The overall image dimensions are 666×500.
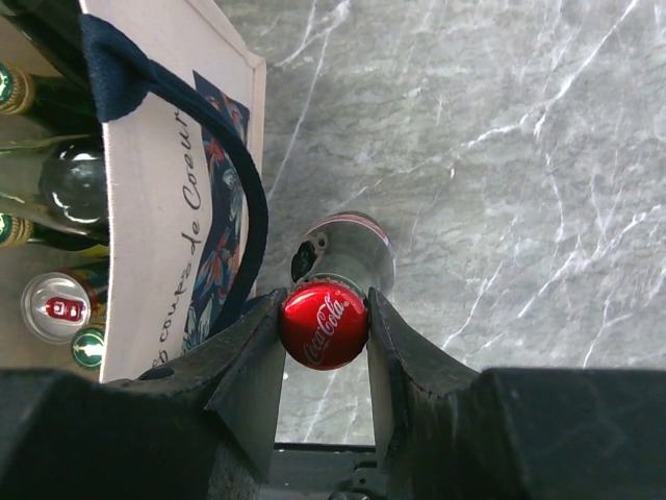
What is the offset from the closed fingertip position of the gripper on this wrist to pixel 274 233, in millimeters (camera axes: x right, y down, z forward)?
(-61, -32, 259)

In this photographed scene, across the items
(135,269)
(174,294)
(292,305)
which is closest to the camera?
(292,305)

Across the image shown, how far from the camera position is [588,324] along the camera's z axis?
0.400 metres

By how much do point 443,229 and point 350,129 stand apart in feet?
0.436

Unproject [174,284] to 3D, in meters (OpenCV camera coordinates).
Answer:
(-0.089, 0.020, 0.218)

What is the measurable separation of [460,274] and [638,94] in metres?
0.235

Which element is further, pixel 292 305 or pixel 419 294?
pixel 419 294

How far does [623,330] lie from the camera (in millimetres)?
399

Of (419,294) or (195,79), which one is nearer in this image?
(195,79)

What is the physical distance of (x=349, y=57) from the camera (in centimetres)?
38.9

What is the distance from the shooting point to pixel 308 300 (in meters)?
0.122

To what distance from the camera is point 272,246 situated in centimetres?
40.9

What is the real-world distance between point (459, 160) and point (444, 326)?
0.534ft

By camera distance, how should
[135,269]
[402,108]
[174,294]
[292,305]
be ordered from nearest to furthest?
[292,305] < [135,269] < [174,294] < [402,108]

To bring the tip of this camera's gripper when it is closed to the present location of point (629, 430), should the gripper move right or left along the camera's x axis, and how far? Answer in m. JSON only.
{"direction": "right", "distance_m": 0.029}

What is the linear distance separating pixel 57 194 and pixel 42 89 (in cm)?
9.6

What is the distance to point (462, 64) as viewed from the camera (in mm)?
384

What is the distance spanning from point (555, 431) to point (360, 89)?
1.302 ft

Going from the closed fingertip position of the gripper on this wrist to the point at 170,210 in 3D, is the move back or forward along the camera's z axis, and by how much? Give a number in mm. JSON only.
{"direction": "forward", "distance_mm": 46}

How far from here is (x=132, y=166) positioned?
16.1 centimetres

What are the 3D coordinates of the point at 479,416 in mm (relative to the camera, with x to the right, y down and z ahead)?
(11, 13, 31)

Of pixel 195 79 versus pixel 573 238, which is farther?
pixel 573 238

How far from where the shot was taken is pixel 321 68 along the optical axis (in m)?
0.392

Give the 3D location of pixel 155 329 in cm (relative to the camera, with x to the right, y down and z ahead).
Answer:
(-9.3, 4.1, 20.5)

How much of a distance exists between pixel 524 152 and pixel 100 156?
353 mm

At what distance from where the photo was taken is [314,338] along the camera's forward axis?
10.3 cm

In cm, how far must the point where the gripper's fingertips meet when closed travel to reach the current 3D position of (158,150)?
10.6
